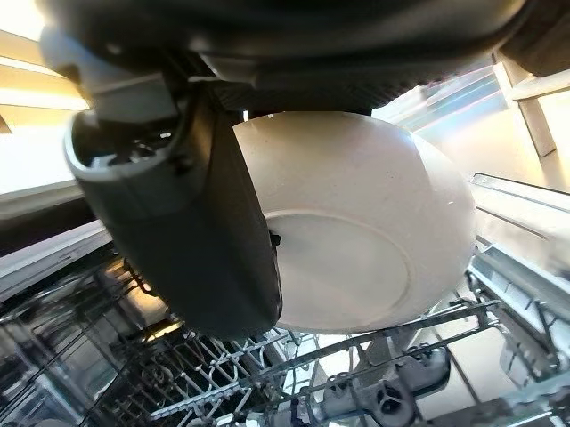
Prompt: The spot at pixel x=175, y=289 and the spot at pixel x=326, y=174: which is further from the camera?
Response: The spot at pixel x=326, y=174.

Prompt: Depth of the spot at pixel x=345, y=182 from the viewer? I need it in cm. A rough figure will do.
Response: 9 cm.

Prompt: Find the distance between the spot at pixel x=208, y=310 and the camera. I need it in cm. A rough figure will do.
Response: 7 cm.

